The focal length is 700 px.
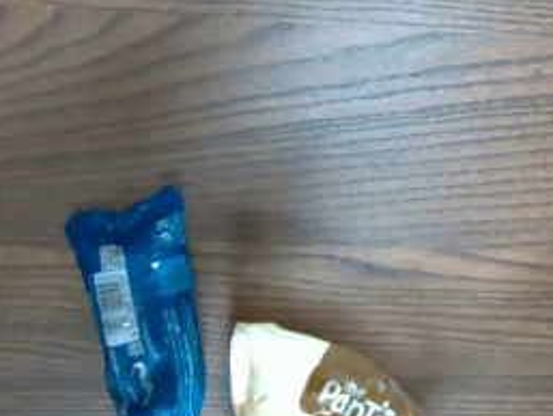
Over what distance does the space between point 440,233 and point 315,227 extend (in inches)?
2.76

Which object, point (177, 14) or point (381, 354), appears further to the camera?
point (381, 354)

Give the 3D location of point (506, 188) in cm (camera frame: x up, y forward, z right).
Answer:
(1.1, 38.4, 13.0)

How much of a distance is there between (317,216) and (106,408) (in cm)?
15.3

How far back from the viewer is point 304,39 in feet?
1.208

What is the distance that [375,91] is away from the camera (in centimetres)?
37.3

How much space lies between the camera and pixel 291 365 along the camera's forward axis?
355 mm

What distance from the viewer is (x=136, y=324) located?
35.8cm

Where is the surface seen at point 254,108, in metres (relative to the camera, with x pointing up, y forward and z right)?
(0.053, 0.373, -0.011)

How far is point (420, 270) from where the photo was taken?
39.0 centimetres

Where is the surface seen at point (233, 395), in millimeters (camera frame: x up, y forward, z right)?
(-94, 367, -21)

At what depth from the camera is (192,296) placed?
14.50 inches

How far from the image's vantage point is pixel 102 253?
1.176 ft

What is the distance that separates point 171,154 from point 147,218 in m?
0.037

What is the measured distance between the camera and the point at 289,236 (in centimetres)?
38.5

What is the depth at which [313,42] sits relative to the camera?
36.9 cm

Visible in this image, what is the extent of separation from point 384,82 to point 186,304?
155 millimetres

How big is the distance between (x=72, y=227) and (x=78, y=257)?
17 millimetres

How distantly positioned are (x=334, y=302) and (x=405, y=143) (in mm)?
96

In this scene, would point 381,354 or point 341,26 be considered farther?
point 381,354
